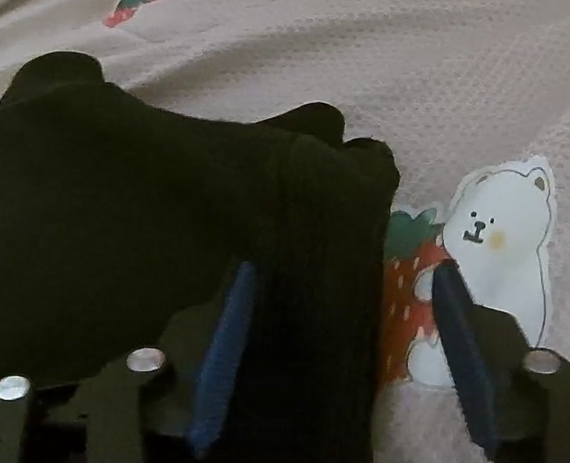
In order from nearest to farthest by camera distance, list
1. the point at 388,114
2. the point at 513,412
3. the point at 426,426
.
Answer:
1. the point at 513,412
2. the point at 426,426
3. the point at 388,114

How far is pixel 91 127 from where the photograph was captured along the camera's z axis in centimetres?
16.8

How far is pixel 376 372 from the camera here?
147 millimetres

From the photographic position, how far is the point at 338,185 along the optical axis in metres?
0.140

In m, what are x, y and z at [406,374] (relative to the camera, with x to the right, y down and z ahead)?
(0.038, 0.048, 0.146)

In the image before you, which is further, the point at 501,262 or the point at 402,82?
the point at 402,82

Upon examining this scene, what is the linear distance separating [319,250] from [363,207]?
0.020m

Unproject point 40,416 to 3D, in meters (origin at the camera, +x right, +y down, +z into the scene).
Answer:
(-0.044, 0.035, 0.071)

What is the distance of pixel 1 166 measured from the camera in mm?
167

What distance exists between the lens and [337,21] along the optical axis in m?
0.226

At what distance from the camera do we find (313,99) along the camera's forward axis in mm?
213

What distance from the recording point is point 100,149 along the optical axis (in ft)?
0.538

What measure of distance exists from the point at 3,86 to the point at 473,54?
1.102 ft

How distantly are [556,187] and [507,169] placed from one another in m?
0.021

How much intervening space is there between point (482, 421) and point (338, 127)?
0.138 m

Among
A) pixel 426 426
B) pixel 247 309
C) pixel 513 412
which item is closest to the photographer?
pixel 513 412

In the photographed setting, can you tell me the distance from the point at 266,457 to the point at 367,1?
0.228 metres

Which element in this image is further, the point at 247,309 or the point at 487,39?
the point at 487,39

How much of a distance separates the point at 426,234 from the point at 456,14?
0.129 metres

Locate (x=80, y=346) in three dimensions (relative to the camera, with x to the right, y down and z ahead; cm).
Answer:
(-6.2, 3.6, 12.9)

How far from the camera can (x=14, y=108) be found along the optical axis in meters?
0.177

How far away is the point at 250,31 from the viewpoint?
9.45 inches

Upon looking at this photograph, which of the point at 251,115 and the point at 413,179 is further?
the point at 251,115
